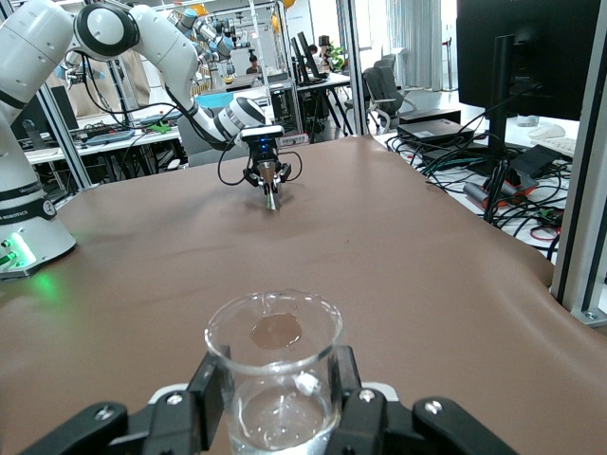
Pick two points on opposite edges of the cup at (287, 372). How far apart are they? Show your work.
True size ≈ 4.0 cm
Edges: (221, 372), (330, 372)
Apparent size = 330 - 221 = 109 px
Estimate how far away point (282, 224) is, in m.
0.878
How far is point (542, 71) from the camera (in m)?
0.847
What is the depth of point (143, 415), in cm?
11.5
